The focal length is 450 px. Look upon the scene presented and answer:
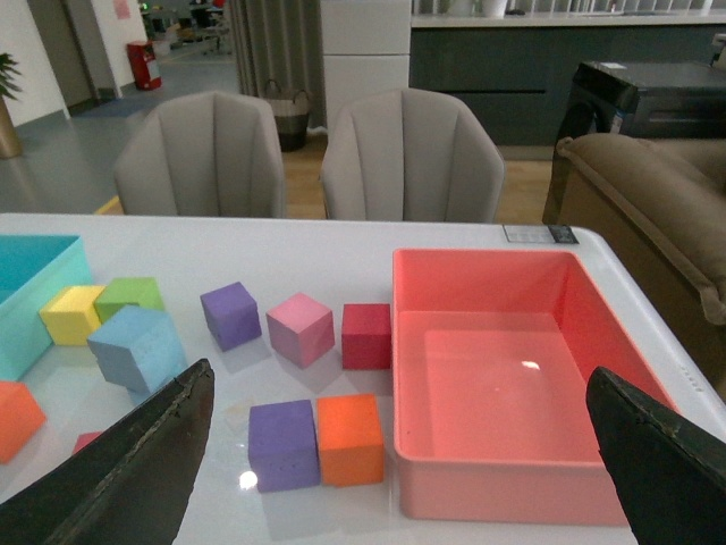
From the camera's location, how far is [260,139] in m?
1.13

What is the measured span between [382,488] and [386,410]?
9.5 centimetres

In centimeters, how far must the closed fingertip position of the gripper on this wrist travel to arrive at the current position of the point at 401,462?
29.8

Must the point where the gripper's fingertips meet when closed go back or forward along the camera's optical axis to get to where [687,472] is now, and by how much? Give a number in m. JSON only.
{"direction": "back", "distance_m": 0.028}

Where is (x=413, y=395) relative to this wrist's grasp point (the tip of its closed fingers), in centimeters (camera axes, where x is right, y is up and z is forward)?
(5.1, -11.6, 42.9)

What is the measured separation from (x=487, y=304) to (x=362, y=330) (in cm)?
21.1

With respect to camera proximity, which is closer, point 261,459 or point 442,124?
point 261,459

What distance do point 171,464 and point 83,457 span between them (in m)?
0.02

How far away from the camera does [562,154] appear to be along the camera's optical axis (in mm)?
1729

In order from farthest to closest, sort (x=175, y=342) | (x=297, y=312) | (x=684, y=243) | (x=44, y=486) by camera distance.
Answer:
(x=684, y=243) > (x=297, y=312) > (x=175, y=342) > (x=44, y=486)

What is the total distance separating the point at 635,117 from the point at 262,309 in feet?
5.30

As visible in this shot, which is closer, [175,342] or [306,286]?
[175,342]

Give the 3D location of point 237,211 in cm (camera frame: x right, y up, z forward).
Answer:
(-34.7, 18.2, 124.5)

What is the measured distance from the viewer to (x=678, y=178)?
117.6 cm

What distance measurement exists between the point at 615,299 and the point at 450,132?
2.094 ft

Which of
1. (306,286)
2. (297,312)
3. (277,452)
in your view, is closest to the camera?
(277,452)

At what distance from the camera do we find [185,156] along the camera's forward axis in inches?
47.61

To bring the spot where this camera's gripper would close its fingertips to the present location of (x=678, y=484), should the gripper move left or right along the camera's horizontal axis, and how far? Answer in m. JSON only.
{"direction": "right", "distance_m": 0.045}

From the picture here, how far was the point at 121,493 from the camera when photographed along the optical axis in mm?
68

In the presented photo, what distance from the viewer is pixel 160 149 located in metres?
1.21

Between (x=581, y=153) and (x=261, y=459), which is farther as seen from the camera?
(x=581, y=153)

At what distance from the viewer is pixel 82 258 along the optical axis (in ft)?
2.15

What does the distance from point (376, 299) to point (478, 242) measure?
0.890 feet

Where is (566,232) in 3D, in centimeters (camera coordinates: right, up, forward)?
(39.7, 8.9, 87.9)

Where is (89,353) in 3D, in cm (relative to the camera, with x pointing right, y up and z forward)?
(-36.8, -10.2, 60.1)

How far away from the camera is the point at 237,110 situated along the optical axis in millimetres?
1141

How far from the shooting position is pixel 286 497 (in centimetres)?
43.2
